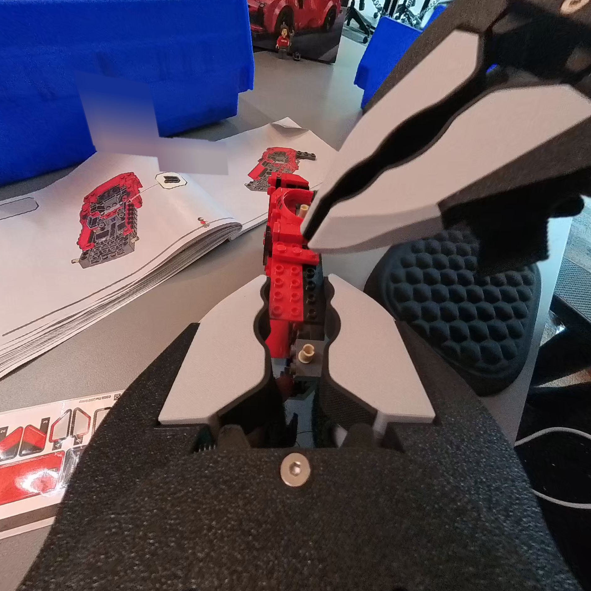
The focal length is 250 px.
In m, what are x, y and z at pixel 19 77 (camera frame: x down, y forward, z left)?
(-0.146, 0.168, 0.184)

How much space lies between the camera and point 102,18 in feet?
0.570

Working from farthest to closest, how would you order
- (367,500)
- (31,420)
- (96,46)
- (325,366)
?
(96,46) > (31,420) > (325,366) > (367,500)

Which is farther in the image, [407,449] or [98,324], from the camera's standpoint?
[98,324]

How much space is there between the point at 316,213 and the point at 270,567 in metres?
0.109

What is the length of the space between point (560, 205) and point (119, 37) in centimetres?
29.7

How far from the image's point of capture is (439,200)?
8.0 centimetres

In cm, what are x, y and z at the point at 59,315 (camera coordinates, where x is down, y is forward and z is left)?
(1.2, 15.6, 14.6)

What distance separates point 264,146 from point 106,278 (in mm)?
224

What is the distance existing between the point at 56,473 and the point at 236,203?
0.706ft

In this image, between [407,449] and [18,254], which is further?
[18,254]

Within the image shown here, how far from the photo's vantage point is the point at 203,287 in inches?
7.35

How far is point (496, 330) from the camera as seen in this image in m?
0.185

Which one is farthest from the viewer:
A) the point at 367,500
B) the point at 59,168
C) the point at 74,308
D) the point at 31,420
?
the point at 59,168

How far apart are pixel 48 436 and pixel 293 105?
17.27 inches

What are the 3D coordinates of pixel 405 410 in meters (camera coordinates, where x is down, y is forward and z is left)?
(0.029, 0.064, -0.028)

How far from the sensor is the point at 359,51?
1.821ft

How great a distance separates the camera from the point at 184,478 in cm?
4.9

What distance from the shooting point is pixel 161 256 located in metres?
0.180

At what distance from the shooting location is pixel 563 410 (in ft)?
0.568

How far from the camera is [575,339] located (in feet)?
1.068

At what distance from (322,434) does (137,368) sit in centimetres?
11.6

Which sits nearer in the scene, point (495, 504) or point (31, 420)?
point (495, 504)
